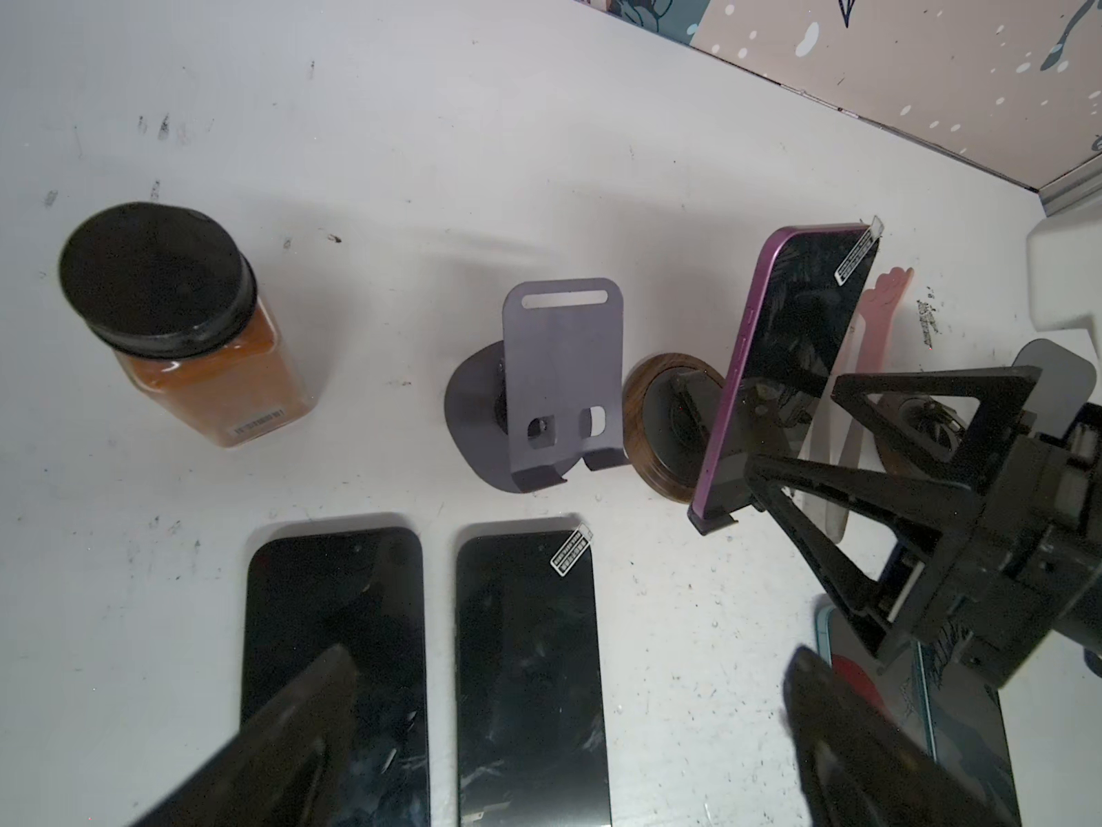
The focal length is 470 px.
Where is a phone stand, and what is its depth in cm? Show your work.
Location: (534, 400)
Edges: (530, 282), (538, 489)
Size in pixels = sqrt((538 - 530)**2 + (489 - 282)**2) = 207 px
Real size ~ 8.5 cm
Distance = focal length * real size / size in pixels = 470 * 8.5 / 207 = 19.3 cm
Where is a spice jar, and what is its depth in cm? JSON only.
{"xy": [157, 280], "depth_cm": 13.0}
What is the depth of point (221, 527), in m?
0.206
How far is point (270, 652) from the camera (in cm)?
19.3
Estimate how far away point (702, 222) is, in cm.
36.7
